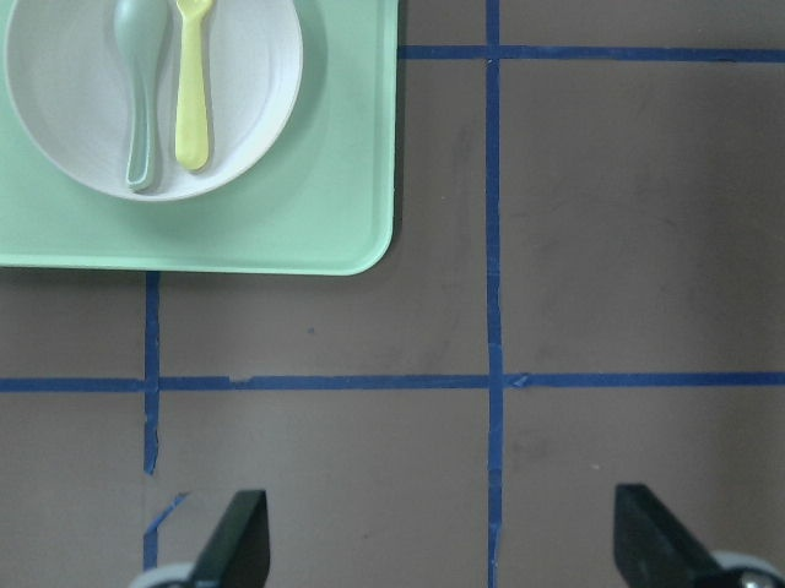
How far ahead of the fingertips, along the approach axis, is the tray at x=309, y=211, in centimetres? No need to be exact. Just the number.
26
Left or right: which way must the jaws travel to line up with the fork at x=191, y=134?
left
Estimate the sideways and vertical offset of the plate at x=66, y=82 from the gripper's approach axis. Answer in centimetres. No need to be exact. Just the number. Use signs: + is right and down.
(-24, -18)
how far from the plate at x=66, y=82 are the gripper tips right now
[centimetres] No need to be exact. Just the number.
40
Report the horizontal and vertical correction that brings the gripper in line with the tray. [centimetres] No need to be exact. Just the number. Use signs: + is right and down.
(-8, -9)
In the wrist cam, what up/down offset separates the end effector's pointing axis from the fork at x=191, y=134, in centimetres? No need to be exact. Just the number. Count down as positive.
-15
